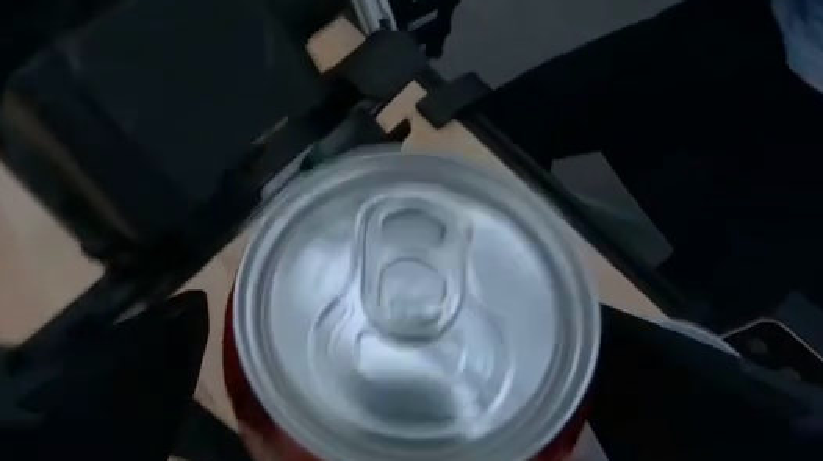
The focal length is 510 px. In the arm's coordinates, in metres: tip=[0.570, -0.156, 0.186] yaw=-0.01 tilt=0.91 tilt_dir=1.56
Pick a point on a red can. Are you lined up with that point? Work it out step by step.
Red can: pixel (412, 332)
Spot straight below the gripper: (388, 318)
Gap right in the image ≈ 0.001 m
Gap up in the image ≈ -0.014 m
Image right, in the arm's axes = (cos(yaw), sin(yaw)) = (cos(-0.01), sin(-0.01)) = (1.000, -0.010)
Image up, in the arm's axes = (-sin(yaw), cos(yaw)) = (0.010, 1.000)
Move = gap right × image right + gap up × image up = 0.001 × (1.000, -0.010) + (-0.014) × (0.010, 1.000) = (0.001, -0.014) m
Goal = tip + move = (0.570, -0.156) + (0.001, -0.014) = (0.571, -0.170) m
Length of the move = √(0.001² + (-0.014)²) = 0.014 m
Lined up (within 0.02 m)? 0.014 < 0.02, so yes
